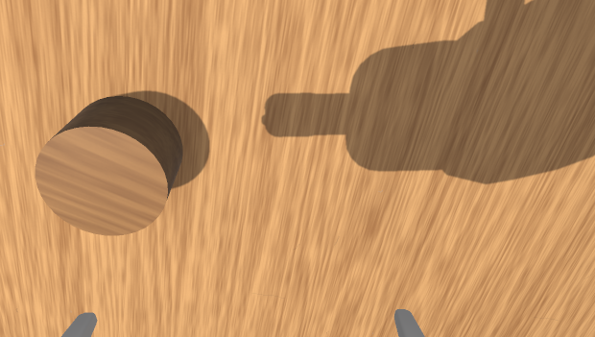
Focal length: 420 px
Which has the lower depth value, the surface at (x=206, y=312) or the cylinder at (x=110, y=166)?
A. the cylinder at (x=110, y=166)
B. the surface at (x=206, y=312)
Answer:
A.
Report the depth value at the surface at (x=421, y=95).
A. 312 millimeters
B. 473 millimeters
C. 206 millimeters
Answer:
C.
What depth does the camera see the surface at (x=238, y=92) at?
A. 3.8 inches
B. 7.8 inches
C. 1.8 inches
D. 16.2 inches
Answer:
B.
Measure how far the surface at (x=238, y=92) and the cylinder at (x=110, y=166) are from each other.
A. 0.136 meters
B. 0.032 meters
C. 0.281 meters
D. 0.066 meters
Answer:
D.
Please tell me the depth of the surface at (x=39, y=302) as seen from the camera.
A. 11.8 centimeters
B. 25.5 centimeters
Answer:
B.
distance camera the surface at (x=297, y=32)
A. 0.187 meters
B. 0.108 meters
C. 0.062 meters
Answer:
A.
